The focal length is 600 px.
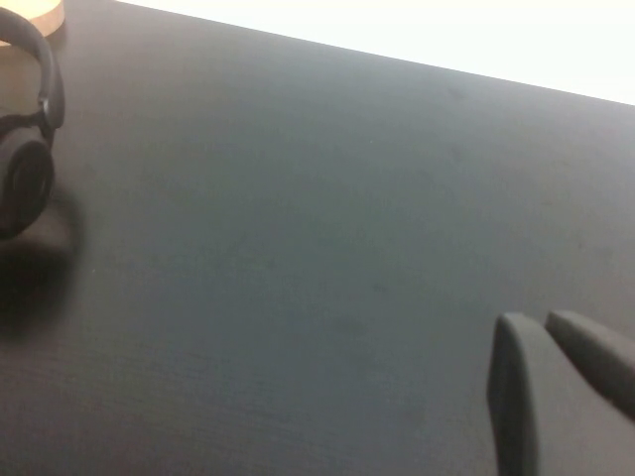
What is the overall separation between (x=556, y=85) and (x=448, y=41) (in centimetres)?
10.0

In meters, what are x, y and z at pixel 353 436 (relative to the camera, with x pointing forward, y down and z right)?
(0.236, 0.075, 0.017)

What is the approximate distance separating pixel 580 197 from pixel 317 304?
0.671 ft

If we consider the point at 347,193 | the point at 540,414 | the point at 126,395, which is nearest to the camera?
the point at 540,414

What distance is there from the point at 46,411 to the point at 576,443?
0.677 feet

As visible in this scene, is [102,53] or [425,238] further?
[102,53]

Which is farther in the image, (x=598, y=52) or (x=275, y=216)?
(x=598, y=52)

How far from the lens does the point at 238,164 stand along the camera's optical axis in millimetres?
349

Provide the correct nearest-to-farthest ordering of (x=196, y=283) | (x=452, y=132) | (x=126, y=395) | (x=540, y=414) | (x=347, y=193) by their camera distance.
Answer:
(x=540, y=414)
(x=126, y=395)
(x=196, y=283)
(x=347, y=193)
(x=452, y=132)

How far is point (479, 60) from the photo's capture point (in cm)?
50.8

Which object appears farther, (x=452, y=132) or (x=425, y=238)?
(x=452, y=132)

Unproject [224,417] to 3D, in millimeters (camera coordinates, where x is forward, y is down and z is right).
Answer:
(233, 67, -33)

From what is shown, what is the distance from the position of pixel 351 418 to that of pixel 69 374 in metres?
0.113

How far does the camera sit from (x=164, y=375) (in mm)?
243

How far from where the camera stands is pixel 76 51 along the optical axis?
42.3cm

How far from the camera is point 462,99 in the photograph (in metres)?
0.458

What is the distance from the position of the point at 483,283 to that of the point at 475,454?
97 mm

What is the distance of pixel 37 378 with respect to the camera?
235mm

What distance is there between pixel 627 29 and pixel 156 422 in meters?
0.461

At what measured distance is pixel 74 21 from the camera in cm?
45.8

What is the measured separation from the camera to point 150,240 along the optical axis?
0.294 meters

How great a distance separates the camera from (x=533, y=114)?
458 millimetres

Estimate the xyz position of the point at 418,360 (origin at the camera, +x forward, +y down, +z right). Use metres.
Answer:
(0.266, 0.051, 0.048)
